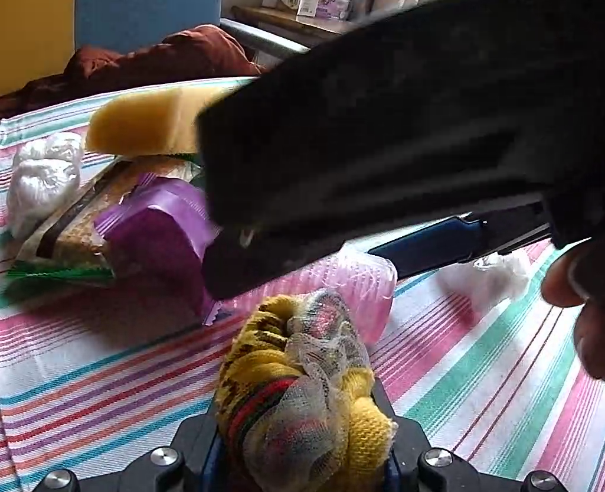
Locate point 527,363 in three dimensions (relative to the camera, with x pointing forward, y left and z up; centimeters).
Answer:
(16.4, -12.5, -6.0)

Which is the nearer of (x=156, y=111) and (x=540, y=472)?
(x=540, y=472)

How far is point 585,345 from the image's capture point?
0.067 meters

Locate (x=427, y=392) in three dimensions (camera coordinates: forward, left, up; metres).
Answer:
(0.139, -0.054, -0.061)

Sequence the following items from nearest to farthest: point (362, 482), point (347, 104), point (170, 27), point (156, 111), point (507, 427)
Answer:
point (347, 104), point (362, 482), point (507, 427), point (156, 111), point (170, 27)

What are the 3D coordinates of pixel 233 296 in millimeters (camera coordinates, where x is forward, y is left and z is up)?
(103, 20, -14)

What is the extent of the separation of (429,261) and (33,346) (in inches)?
6.77

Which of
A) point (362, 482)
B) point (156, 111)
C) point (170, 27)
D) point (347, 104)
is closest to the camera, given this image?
point (347, 104)

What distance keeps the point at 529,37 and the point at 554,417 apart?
0.186 m

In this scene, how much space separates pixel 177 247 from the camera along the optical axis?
13.5cm

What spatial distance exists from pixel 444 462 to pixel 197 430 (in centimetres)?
6.3

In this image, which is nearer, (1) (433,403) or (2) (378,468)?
(2) (378,468)

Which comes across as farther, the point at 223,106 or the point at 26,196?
the point at 26,196

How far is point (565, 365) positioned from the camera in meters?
0.170

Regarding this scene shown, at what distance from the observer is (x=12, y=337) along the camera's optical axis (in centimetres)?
10.9

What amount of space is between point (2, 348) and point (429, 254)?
187 mm

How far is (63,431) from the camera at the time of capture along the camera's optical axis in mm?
91

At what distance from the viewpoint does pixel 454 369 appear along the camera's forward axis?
152mm

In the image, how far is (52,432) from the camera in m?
0.089

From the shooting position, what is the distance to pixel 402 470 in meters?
0.068

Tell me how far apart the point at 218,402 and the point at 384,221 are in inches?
2.60

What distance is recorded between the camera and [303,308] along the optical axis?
105 mm

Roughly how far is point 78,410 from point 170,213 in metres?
0.080
